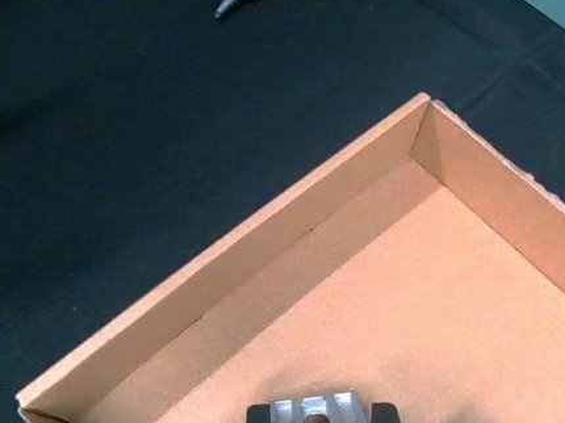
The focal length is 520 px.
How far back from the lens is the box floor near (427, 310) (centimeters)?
22.1
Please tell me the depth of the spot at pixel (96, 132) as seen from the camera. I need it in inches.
10.3
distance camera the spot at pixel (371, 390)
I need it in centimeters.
20.4
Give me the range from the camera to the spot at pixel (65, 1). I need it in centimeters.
30.4
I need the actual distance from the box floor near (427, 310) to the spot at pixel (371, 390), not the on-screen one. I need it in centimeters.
4.3
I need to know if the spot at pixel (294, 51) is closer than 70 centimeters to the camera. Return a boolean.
True
